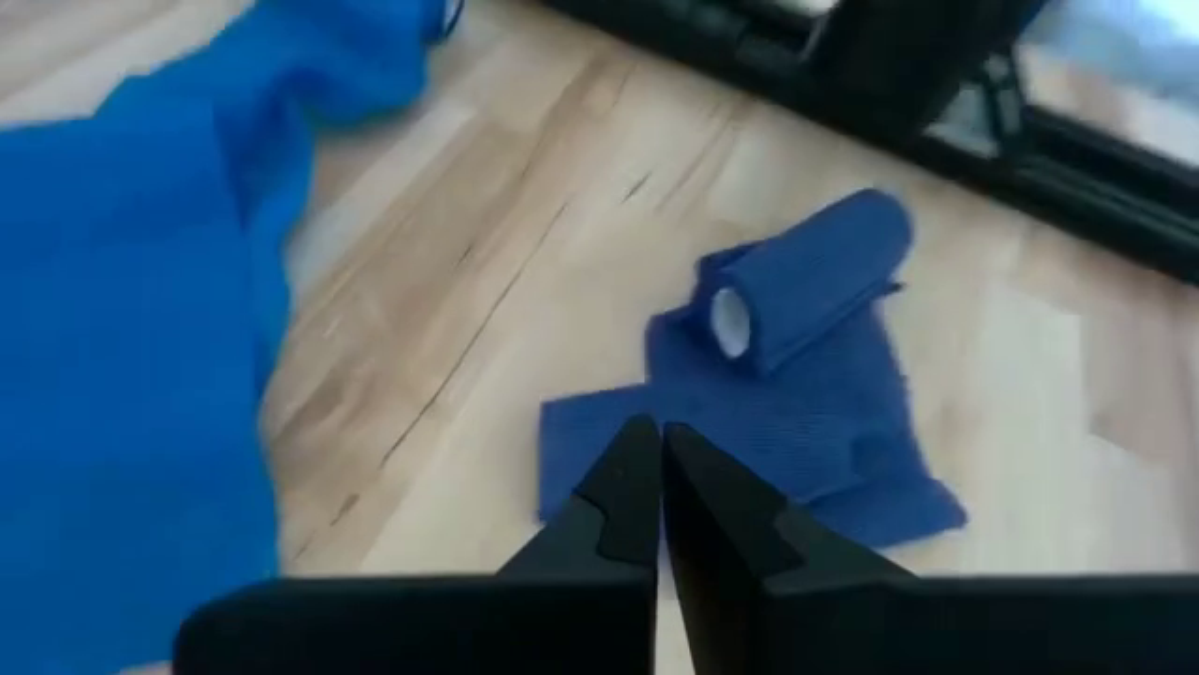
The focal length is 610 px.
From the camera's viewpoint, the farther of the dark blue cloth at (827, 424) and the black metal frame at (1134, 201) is the black metal frame.
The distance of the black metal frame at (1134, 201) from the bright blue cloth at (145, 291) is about 426 mm.
